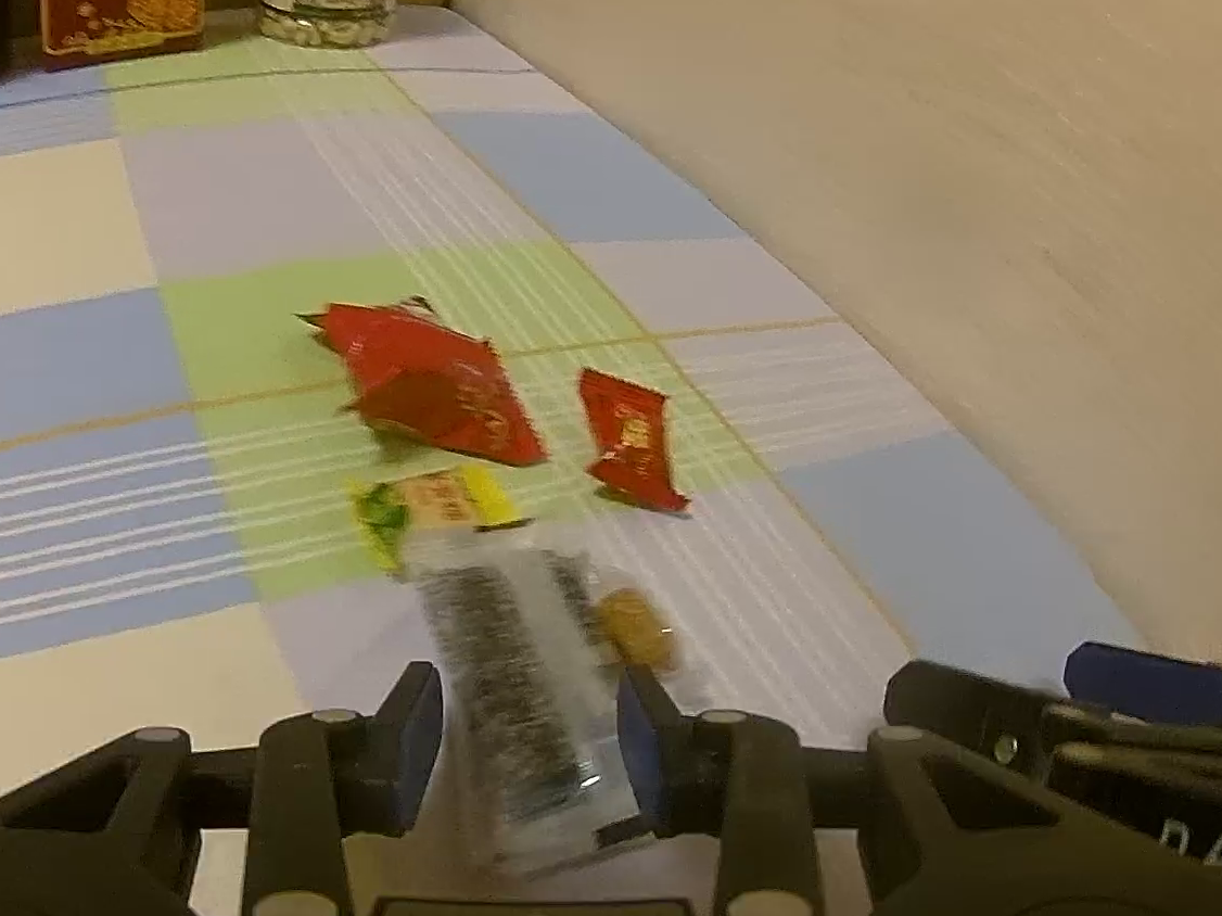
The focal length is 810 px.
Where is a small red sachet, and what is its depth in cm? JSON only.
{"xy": [634, 441], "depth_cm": 24.6}
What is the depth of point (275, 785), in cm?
8.2
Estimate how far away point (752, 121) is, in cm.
39.4
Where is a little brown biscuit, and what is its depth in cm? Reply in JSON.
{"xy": [637, 628], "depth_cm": 19.3}
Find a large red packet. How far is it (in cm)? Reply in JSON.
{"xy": [436, 384], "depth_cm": 22.9}
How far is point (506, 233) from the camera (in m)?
0.353
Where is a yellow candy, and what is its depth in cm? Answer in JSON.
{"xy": [431, 504], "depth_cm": 21.9}
